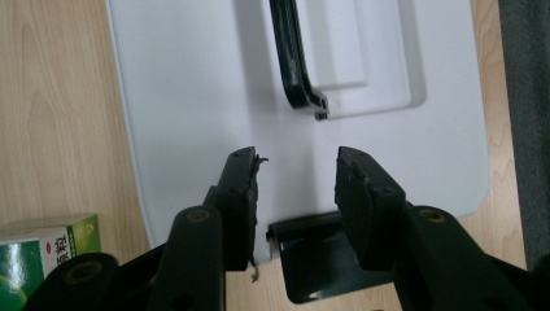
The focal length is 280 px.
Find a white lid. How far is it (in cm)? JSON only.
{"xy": [196, 97], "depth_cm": 12.3}
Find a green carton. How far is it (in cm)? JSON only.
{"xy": [46, 254], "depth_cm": 18.3}
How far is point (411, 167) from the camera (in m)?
0.138
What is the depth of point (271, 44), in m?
0.127
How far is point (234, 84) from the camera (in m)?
0.125
